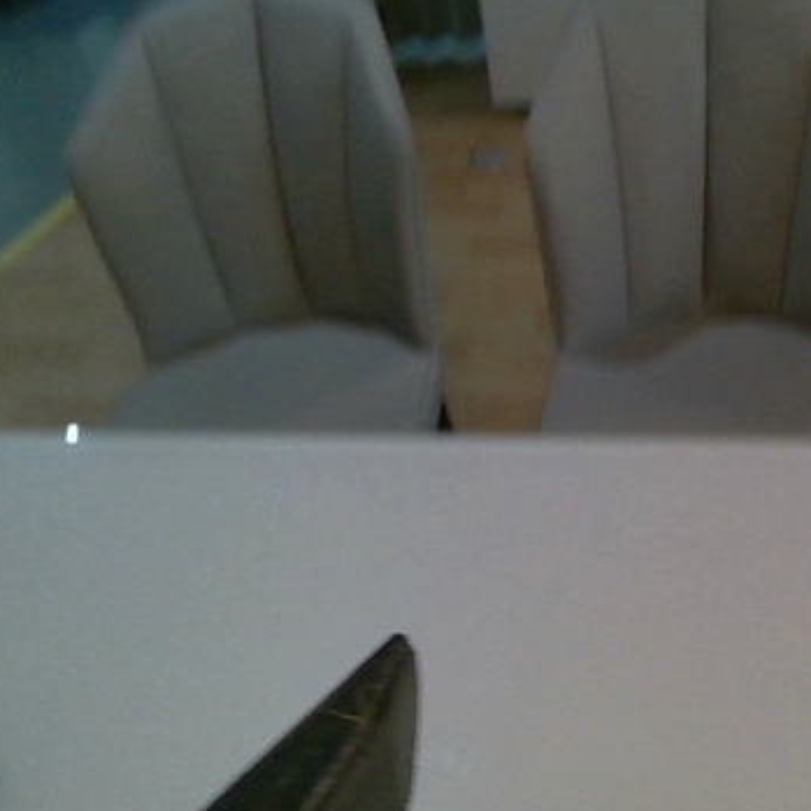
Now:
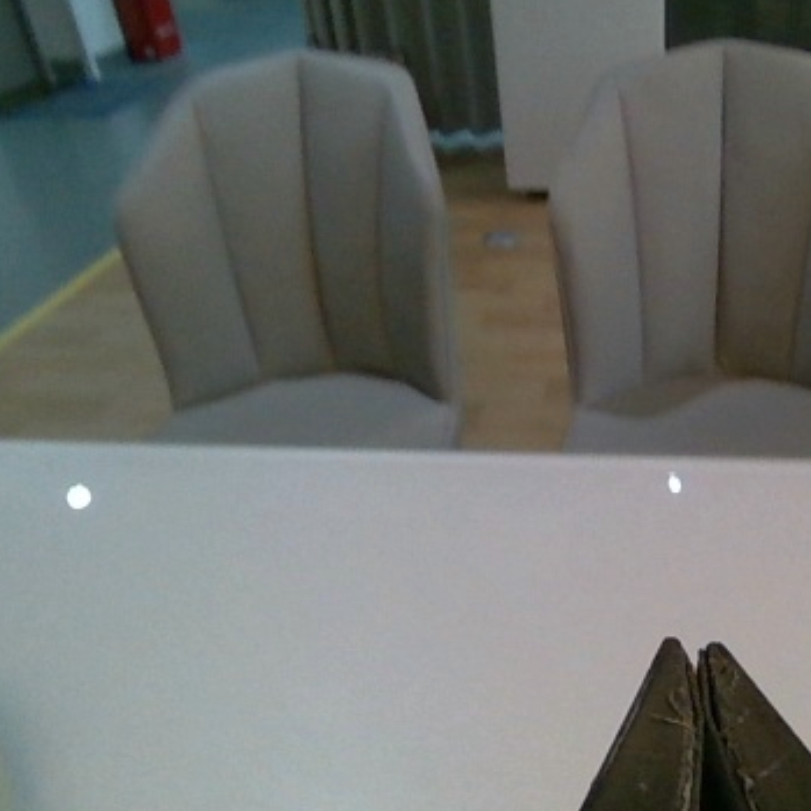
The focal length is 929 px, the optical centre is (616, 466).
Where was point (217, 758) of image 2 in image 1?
[175, 789]
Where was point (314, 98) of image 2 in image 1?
[272, 34]
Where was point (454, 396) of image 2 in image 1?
[434, 343]
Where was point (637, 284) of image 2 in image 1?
[620, 226]
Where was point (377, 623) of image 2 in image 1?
[340, 633]
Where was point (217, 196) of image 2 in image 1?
[174, 141]
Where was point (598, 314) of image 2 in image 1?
[579, 260]
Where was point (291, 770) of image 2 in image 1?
hidden
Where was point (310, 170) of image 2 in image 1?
[271, 111]
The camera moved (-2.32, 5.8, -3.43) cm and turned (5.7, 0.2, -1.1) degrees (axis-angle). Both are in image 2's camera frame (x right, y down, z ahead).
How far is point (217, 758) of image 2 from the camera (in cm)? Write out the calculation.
Same point in image 1: (175, 789)
Lens distortion: small
With the camera's turn undone = (175, 789) rotated by (-5.7, -0.2, 1.1) degrees = (146, 888)
Disparity in y = 888 - 758 = 130 px
Pixels from centre = 888 - 466 = 422 px
Depth = (focal length · move down - pixels from centre · move ahead) / disparity = (929 · 5.8 - 422 · (-3.43)) / 130 = (5388.2 - (-1447.46)) / 130 = 6835.66 / 130 = 52.6 cm
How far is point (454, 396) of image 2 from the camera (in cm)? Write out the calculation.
Same point in image 1: (434, 343)
Lens distortion: small
With the camera's turn undone = (434, 343) rotated by (-5.7, -0.2, 1.1) degrees = (434, 433)
Disparity in y = 433 - 396 = 37 px
Pixels from centre = 433 - 466 = -33 px
Depth = (focal length · move down - pixels from centre · move ahead) / disparity = (929 · 5.8 - (-33) · (-3.43)) / 37 = (5388.2 - 113.19) / 37 = 5275.01 / 37 = 142.6 cm
